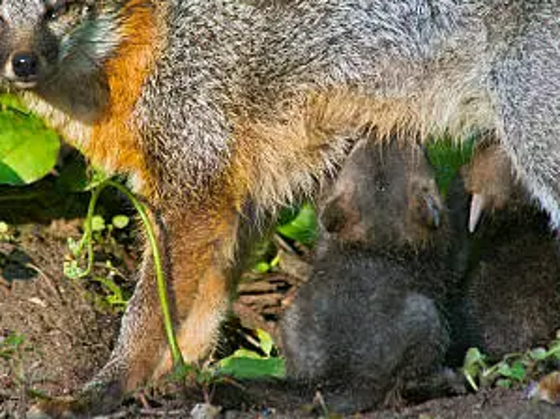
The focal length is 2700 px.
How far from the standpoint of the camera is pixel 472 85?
42.6 feet

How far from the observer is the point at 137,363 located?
13.6 m

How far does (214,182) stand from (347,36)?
3.30ft

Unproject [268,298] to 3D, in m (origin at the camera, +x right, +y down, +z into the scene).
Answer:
(-0.07, 0.57, 17.37)

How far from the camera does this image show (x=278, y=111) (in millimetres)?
13907

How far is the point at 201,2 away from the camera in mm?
14488

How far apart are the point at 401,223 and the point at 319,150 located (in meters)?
1.01

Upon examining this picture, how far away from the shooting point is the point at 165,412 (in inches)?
490

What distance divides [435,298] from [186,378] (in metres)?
1.26

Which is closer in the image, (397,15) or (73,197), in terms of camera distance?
(397,15)

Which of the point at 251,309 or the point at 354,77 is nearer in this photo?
the point at 354,77

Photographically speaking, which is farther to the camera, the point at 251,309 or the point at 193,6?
the point at 251,309

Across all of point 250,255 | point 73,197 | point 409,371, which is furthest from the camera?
point 73,197

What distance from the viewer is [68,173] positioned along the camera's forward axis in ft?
56.6

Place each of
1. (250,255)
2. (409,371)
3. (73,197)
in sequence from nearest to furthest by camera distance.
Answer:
(409,371) → (250,255) → (73,197)

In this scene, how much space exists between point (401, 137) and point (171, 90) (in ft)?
4.05

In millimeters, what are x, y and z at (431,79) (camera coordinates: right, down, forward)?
(746, -640, 13265)

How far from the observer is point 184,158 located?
1377cm

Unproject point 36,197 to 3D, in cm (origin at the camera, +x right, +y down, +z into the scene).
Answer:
(-157, -8, 1742)

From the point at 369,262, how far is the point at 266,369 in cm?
102

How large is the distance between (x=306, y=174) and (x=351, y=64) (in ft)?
2.83

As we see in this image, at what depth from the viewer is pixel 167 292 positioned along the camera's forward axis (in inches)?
543

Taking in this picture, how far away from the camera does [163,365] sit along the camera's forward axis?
13931 millimetres
